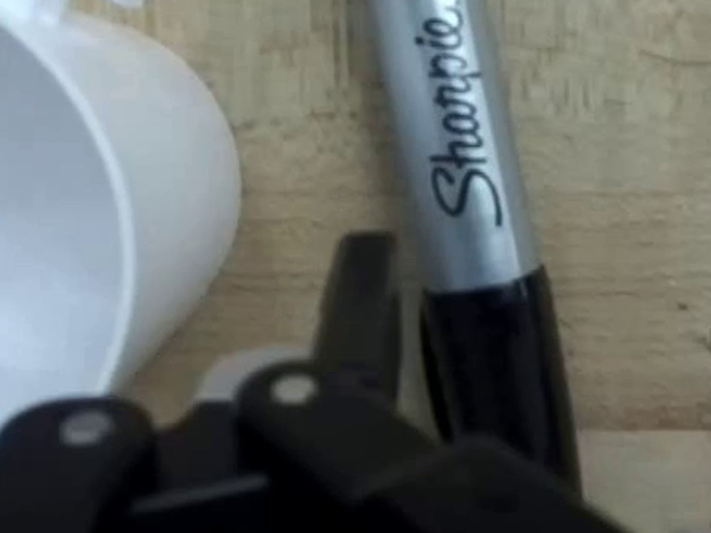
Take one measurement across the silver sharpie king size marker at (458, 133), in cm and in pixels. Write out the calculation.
Actual size: about 1.9 cm
Endpoints: (398, 144), (508, 124)
Size in the image = sqrt((508 - 398)^2 + (144 - 124)^2) = 112 px
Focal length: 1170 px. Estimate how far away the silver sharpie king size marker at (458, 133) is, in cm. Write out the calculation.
Depth = focal length * actual size / size in the image = 1170 * 1.9 / 112 = 19.8 cm
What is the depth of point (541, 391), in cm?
20.7
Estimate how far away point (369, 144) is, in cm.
22.2
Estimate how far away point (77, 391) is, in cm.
20.5
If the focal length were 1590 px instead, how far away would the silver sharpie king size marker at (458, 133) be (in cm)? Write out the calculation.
Depth = focal length * actual size / size in the image = 1590 * 1.9 / 112 = 27.0 cm
